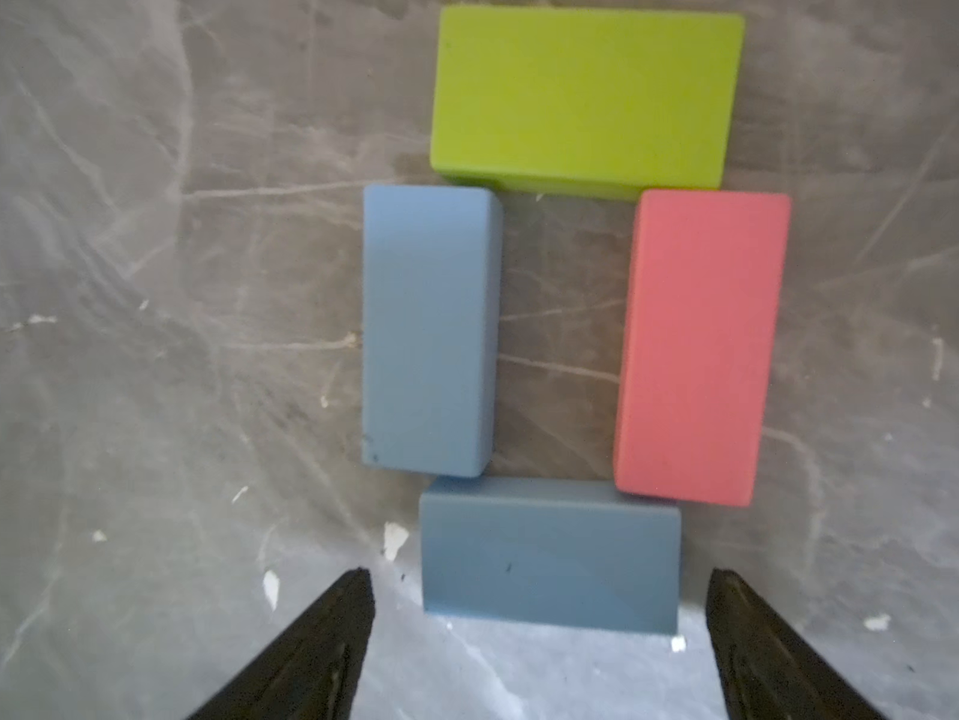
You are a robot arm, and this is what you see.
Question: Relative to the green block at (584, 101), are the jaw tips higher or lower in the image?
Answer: Lower

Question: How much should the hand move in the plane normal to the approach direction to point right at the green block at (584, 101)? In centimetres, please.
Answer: Right: 1.0 cm and up: 9.5 cm

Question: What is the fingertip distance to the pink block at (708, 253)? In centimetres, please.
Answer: 8.0 cm

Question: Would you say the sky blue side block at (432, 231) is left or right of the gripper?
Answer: Left

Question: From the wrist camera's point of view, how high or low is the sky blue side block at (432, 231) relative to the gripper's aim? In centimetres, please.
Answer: Up: 7.3 cm

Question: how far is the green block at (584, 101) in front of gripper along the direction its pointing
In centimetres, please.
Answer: 3.0 cm

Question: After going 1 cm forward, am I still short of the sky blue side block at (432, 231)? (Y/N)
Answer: Y

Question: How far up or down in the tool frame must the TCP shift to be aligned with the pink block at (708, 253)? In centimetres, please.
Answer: Up: 7.0 cm

